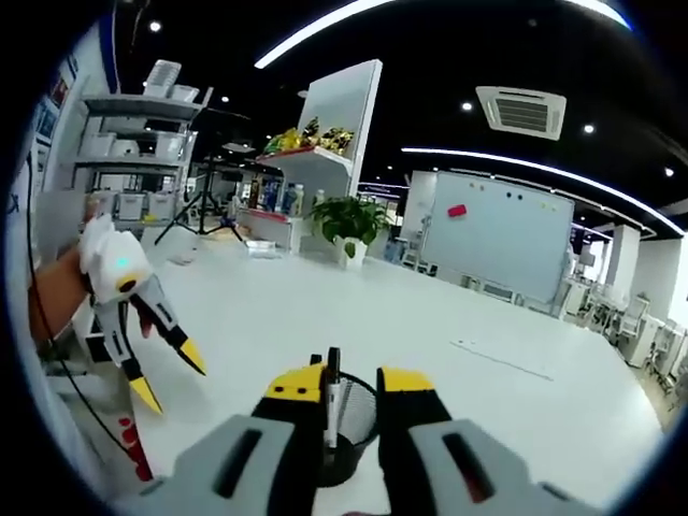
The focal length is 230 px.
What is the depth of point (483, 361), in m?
0.384
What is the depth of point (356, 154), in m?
1.202
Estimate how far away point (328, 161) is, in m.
1.122
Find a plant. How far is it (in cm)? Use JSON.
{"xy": [345, 217], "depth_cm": 91.1}
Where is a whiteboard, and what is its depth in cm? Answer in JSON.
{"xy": [510, 239], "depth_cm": 104.6}
